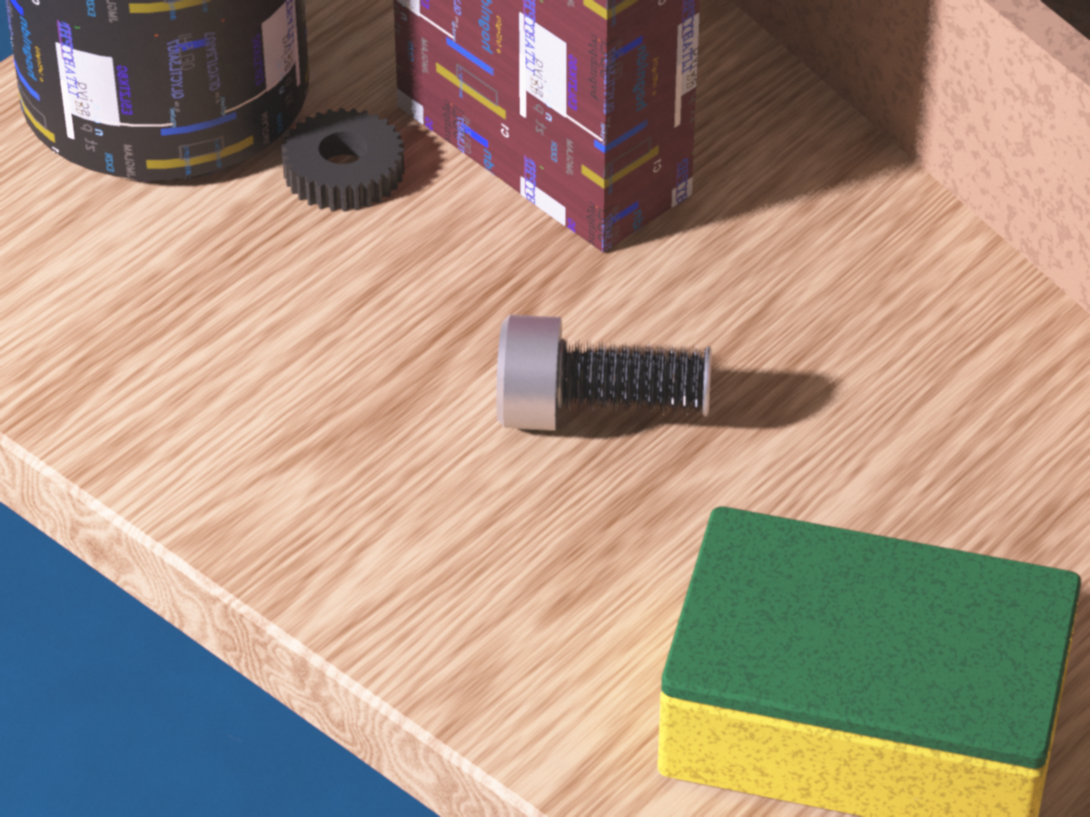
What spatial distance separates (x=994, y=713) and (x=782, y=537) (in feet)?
0.243

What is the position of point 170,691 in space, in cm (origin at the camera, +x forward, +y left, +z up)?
(206.6, 22.3, -16.8)

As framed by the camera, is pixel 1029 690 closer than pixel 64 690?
Yes

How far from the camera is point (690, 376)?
93.7 centimetres

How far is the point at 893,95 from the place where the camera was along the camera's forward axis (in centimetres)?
102.3

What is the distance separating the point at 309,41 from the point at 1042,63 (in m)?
0.239

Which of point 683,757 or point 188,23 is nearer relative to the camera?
point 683,757

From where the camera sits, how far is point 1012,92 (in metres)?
0.969

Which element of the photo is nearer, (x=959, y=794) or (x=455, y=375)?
(x=959, y=794)

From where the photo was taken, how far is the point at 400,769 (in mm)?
895

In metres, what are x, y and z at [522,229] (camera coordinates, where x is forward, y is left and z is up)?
(1.007, 0.006, 0.052)

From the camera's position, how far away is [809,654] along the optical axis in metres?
0.845

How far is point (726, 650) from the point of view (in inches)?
33.32

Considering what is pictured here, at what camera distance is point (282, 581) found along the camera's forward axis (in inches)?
35.92

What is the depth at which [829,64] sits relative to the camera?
3.432 ft

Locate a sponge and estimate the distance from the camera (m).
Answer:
(865, 671), 0.842 m

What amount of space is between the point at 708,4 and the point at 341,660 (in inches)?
11.20

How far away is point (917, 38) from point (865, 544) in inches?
7.55
